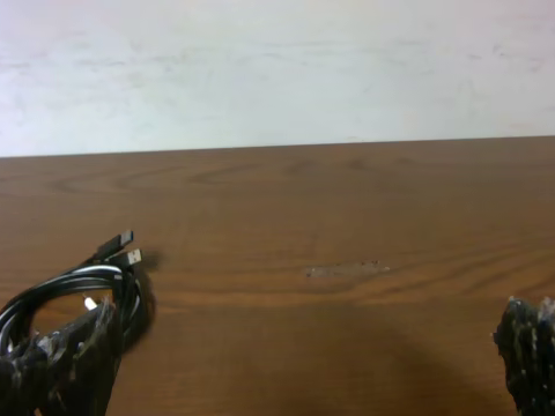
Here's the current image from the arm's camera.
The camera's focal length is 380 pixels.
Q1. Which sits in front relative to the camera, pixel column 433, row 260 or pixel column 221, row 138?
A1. pixel column 433, row 260

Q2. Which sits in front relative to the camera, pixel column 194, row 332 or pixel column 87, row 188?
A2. pixel column 194, row 332

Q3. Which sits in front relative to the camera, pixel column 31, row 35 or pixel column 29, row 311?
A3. pixel column 29, row 311

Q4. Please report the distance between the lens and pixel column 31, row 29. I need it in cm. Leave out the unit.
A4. 53.3

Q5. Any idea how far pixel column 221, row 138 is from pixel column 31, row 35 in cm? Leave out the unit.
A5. 28.9

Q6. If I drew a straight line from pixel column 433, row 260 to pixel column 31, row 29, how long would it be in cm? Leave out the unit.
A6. 59.7

